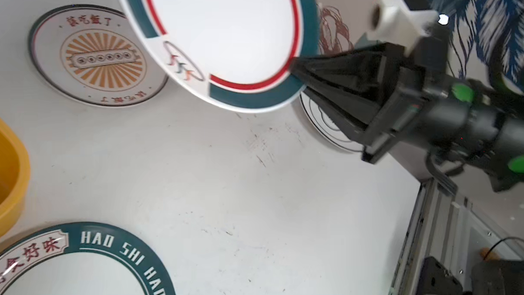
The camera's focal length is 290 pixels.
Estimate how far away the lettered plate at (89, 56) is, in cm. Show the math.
Actual size ≈ 16.9 cm
Opposite edges: (56, 8), (125, 105)
Apparent size = √((125 - 56)² + (105 - 8)²) = 119 px
Distance = focal length × actual size / apparent size = 290 × 16.9 / 119 = 41.2 cm
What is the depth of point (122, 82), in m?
0.412
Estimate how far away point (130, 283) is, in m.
0.296
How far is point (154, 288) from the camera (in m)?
0.298
